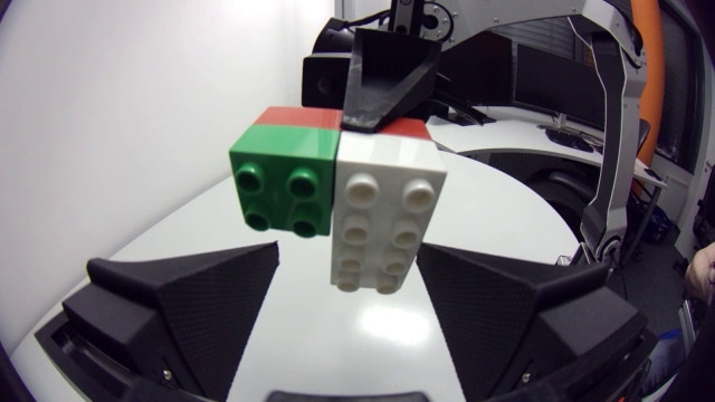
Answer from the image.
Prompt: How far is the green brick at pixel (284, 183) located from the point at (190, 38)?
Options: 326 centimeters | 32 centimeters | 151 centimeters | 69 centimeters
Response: 69 centimeters

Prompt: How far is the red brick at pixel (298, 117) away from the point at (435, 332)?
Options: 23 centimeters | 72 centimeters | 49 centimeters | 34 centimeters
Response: 34 centimeters

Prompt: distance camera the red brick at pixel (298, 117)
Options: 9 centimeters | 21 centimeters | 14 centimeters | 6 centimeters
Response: 9 centimeters

